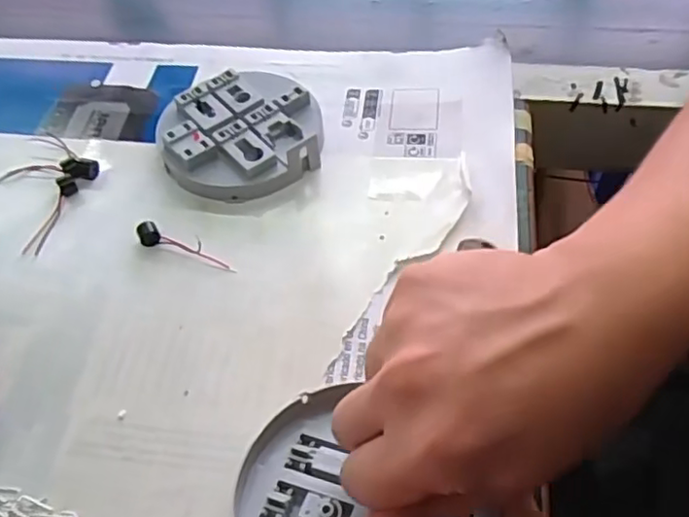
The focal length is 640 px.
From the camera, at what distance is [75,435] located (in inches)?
12.11

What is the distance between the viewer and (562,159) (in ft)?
1.614

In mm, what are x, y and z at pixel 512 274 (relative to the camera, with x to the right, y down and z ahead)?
(62, 6, 235)

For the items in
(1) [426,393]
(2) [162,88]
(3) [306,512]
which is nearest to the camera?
(1) [426,393]

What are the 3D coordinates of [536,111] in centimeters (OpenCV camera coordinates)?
(13.2, -10.1, 44.0)

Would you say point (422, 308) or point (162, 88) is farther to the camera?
point (162, 88)

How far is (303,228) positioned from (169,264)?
0.079 m

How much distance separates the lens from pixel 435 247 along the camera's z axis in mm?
359

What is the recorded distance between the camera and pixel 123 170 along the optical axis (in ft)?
1.334

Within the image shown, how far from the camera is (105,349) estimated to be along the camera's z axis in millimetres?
334

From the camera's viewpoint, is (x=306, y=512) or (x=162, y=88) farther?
(x=162, y=88)

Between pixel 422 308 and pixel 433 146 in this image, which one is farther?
pixel 433 146

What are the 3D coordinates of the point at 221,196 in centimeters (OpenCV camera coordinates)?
(-7.5, -3.7, 38.9)

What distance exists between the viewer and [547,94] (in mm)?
432

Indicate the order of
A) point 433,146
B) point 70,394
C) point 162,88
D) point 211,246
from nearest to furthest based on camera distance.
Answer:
point 70,394
point 211,246
point 433,146
point 162,88

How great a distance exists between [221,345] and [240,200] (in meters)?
0.097

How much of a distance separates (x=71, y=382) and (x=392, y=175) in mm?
213

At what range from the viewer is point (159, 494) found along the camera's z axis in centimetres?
28.9

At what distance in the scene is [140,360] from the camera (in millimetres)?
330

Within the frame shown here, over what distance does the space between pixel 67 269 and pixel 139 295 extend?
0.160 feet

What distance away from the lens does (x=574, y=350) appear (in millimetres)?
213

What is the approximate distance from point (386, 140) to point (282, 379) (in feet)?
0.569

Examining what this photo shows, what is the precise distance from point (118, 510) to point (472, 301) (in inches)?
7.32
